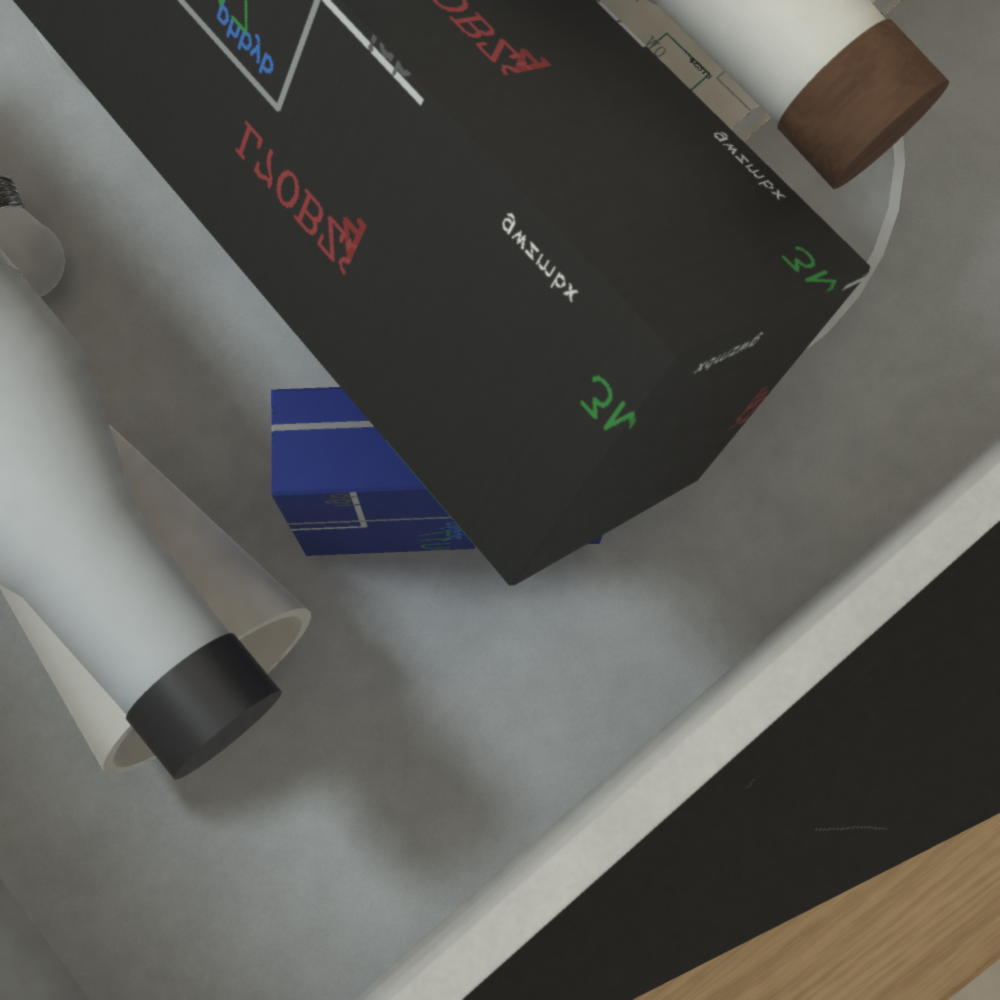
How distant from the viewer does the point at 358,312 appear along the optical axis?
0.969 ft

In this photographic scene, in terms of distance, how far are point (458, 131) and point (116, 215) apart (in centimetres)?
20.5

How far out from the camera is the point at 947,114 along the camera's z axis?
0.443 m

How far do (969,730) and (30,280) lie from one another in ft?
0.981

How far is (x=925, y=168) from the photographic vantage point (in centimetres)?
43.8

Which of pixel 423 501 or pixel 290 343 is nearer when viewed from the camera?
pixel 423 501

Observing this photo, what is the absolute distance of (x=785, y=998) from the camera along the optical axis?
1.244ft

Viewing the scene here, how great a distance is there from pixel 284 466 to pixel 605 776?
12.9 cm

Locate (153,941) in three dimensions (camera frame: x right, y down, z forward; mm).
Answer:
(-94, 119, 378)

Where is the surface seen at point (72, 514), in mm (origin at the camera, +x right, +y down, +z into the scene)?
(-93, 3, 304)

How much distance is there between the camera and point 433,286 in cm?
27.7

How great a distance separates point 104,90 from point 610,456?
6.27 inches

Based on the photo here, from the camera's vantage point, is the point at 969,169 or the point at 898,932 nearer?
the point at 898,932

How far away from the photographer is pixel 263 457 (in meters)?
0.412

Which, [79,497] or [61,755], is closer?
[79,497]

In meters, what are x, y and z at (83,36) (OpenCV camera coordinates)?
(-0.098, -0.109, 0.328)

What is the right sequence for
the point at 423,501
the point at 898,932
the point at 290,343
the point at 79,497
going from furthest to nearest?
1. the point at 290,343
2. the point at 898,932
3. the point at 423,501
4. the point at 79,497

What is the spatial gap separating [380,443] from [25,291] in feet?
0.291

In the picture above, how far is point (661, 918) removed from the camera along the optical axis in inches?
15.11

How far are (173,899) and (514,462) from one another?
0.179 metres

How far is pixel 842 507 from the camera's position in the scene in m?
0.411

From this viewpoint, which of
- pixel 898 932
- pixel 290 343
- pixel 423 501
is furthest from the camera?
pixel 290 343

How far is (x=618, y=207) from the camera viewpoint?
0.263 metres
